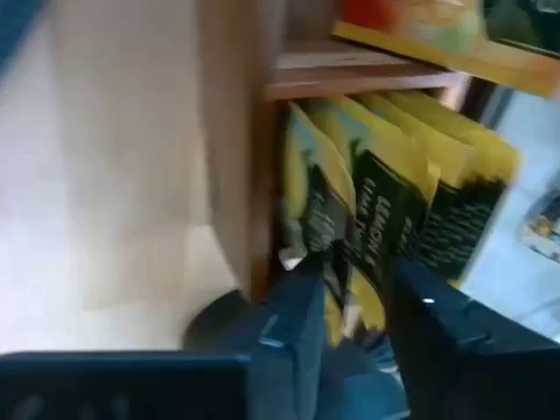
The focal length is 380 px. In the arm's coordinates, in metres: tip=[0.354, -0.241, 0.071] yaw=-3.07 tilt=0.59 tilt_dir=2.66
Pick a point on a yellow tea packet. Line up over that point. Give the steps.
Yellow tea packet: at (349, 186)
Going straight down, the gripper lands at: (360, 273)
Gap right in the image: about -0.001 m
Gap up in the image: about 0.027 m
Image right, in the arm's axes = (cos(yaw), sin(yaw)) = (cos(-3.07), sin(-3.07)) = (-0.997, -0.072)
Image up, in the arm's axes = (-sin(yaw), cos(yaw)) = (0.072, -0.997)
Move = gap right * image right + gap up * image up = -0.001 * (-0.997, -0.072) + 0.027 * (0.072, -0.997) = (0.003, -0.027) m
New position = tip + move = (0.354, -0.241) + (0.003, -0.027) = (0.357, -0.268) m
Length of the move = sqrt(0.003^2 + (-0.027)^2) = 0.027 m
Lined up before the move (within 0.02 m)? 0.027 >= 0.02, so no
